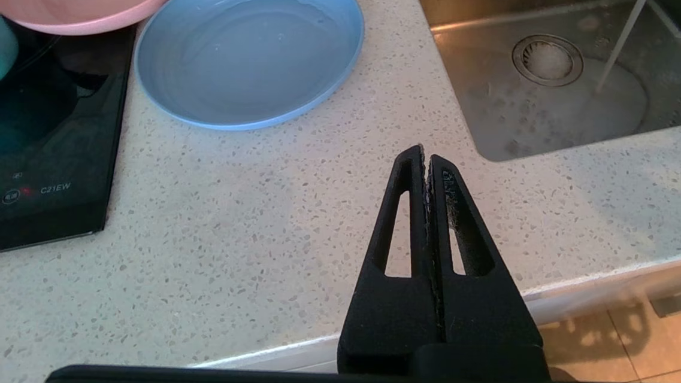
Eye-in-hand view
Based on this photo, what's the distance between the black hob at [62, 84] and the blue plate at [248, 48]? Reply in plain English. Roughly 17.6 centimeters.
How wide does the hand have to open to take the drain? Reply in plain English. 10.8 centimeters, roughly.
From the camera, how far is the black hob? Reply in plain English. It's about 35.8 centimeters away.
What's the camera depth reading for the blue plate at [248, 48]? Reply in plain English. Depth: 37.7 centimeters.
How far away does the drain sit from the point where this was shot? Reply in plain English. It's roughly 61.6 centimeters from the lens.
